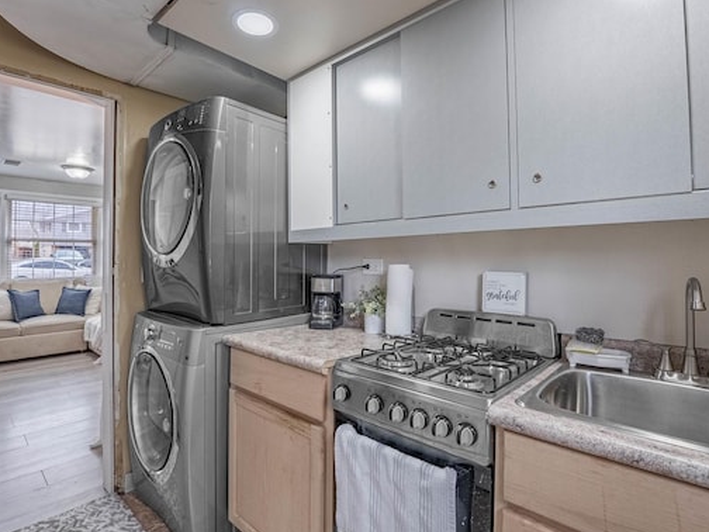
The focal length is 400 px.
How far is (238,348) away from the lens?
1.68 meters

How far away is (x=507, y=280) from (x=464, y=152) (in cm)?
54

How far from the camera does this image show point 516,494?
3.06ft

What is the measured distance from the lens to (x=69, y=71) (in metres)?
2.01

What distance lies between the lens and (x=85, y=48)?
182 centimetres

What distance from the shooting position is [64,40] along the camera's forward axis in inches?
68.6

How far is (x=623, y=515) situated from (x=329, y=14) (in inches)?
68.5

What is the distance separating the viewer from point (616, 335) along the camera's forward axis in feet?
4.42

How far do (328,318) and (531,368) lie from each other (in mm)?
983

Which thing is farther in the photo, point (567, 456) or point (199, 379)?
point (199, 379)

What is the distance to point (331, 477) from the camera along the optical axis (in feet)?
4.42

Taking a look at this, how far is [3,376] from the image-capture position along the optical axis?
4244 millimetres

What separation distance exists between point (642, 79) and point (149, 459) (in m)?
2.45

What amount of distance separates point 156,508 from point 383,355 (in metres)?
1.48

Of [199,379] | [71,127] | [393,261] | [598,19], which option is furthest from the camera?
[71,127]

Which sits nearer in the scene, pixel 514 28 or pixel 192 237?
pixel 514 28

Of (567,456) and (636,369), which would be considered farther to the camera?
(636,369)

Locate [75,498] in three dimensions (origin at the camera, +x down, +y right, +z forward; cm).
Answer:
(122, -147, 213)

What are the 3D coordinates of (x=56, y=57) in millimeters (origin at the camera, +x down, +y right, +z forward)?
(-1064, -1512, 1981)

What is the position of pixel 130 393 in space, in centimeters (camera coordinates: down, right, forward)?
(67, -118, 211)

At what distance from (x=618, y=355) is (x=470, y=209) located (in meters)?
0.65

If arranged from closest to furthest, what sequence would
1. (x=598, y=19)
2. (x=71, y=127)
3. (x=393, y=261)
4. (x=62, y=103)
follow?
(x=598, y=19), (x=393, y=261), (x=62, y=103), (x=71, y=127)

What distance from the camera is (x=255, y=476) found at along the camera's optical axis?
1595 millimetres
